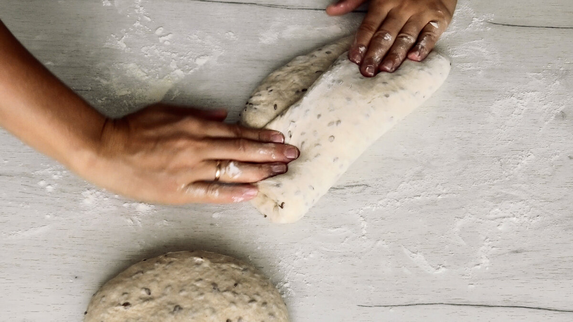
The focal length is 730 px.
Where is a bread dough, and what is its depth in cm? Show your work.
Pixel: (339, 127)
Edge pixels: (253, 202), (433, 51)
Span in the image = sqrt((433 - 253)^2 + (202 - 51)^2) = 235 px
True span ≈ 18.5 cm
Distance from the camera = focal length * true span / span in the image = 730 * 18.5 / 235 = 57.5 cm
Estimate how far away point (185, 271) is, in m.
0.53
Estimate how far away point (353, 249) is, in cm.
57.8
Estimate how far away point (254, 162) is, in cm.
56.8
